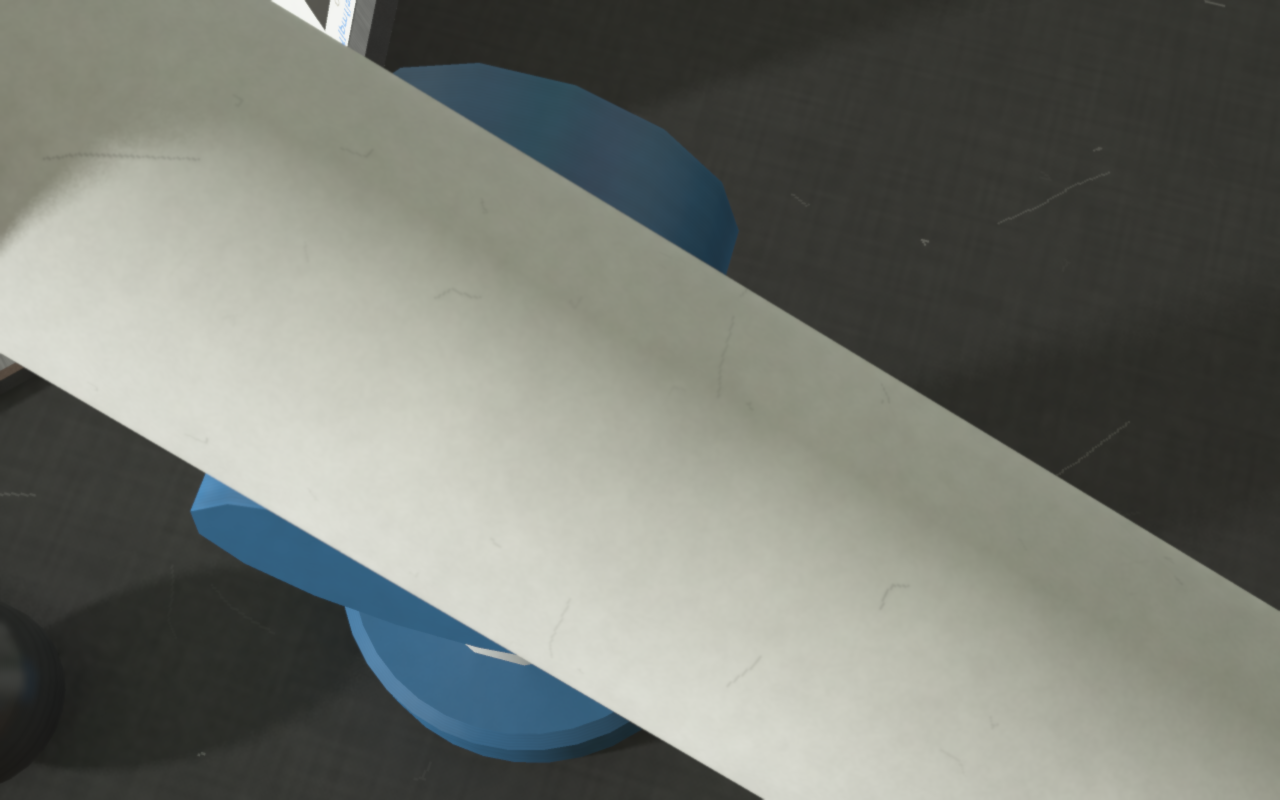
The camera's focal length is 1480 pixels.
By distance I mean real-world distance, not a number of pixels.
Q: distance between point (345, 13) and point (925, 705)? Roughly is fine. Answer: Around 324 mm.
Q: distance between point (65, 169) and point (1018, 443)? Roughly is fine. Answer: Around 354 mm.
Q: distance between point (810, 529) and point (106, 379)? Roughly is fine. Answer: Around 100 mm.
